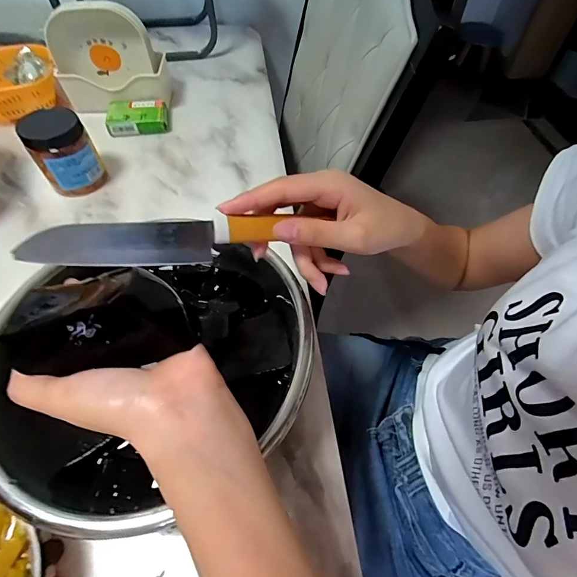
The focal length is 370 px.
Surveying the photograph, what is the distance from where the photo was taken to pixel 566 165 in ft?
0.966

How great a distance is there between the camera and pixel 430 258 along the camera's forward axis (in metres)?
0.376

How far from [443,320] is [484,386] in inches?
34.42

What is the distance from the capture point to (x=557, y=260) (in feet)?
0.829

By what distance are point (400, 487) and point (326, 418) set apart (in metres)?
0.191

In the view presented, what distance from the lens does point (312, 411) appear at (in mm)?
366

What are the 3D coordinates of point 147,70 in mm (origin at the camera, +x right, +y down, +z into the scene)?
(-224, -353, 588)

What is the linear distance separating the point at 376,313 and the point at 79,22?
3.109 feet

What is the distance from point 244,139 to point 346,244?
42.2 cm

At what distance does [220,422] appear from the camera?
0.200 meters

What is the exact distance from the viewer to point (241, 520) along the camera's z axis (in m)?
0.195

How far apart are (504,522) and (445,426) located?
0.417 feet

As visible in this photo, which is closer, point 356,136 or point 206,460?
point 206,460

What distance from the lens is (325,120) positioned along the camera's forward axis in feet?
1.950

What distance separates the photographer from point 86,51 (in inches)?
22.63

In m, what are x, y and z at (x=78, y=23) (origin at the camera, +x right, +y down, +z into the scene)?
(-0.308, -0.393, 0.543)

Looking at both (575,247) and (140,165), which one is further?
(140,165)

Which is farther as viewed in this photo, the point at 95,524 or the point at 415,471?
the point at 415,471

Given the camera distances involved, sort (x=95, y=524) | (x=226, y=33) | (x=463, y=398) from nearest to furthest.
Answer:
(x=95, y=524) < (x=463, y=398) < (x=226, y=33)

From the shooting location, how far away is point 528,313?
25.4cm

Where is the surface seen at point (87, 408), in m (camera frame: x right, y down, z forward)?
(-0.099, 0.059, 0.193)

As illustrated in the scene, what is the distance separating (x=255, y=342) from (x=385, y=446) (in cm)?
24.2

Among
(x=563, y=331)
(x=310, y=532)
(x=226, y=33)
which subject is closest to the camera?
(x=563, y=331)
